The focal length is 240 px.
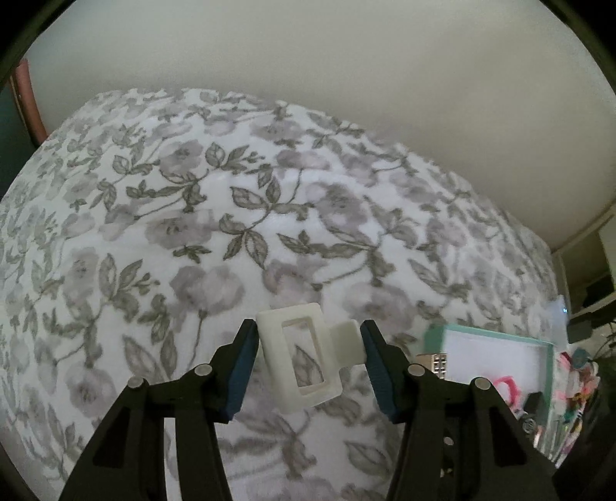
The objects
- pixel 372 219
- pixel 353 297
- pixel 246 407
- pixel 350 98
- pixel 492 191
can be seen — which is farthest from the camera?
pixel 492 191

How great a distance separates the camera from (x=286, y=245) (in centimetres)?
22.4

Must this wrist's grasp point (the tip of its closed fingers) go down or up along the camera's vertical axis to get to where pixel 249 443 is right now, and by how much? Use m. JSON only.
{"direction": "down", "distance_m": 0.108}

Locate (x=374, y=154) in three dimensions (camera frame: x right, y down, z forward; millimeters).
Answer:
(100, -163, 312)

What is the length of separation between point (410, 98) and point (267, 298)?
1.245ft

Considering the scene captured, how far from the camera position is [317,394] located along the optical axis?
0.101 m

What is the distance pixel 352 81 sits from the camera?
0.298 m

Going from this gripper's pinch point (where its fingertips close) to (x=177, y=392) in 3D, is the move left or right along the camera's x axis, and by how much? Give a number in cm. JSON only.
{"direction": "left", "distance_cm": 4.3}

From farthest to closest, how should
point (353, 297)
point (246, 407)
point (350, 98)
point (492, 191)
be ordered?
point (492, 191)
point (350, 98)
point (353, 297)
point (246, 407)

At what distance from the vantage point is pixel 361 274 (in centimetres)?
22.6

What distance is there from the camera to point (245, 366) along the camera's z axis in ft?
0.286

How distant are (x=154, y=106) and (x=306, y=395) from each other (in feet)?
1.616

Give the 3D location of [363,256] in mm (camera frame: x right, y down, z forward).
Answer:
(57, -9, 234)

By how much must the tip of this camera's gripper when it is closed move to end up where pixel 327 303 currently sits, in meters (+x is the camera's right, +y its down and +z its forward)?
(0.018, -0.001, 0.078)

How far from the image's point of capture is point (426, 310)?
0.224 metres

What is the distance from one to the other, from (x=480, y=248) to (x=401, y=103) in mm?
267

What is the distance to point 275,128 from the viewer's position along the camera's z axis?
299mm

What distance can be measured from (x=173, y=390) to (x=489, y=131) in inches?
20.31

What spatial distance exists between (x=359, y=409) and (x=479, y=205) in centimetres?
37.6

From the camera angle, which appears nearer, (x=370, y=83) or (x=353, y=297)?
(x=353, y=297)

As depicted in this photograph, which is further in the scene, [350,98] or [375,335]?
[350,98]

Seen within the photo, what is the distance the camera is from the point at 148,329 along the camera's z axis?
0.547ft

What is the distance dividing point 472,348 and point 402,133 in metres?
0.357

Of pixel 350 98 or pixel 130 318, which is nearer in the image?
pixel 130 318

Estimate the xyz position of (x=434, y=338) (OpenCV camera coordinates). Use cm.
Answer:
(12.1, 7.0, 19.4)

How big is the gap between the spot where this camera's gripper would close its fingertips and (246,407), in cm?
9.6

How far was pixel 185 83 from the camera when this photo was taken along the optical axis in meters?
0.334
